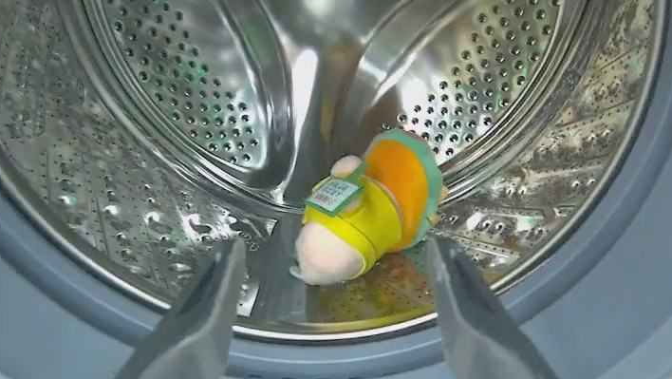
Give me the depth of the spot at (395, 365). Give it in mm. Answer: 250
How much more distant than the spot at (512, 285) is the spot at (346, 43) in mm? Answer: 268
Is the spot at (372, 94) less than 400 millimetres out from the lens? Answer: No
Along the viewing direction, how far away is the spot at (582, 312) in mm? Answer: 182
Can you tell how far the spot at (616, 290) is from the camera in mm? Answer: 171
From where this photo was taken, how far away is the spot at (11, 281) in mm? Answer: 225
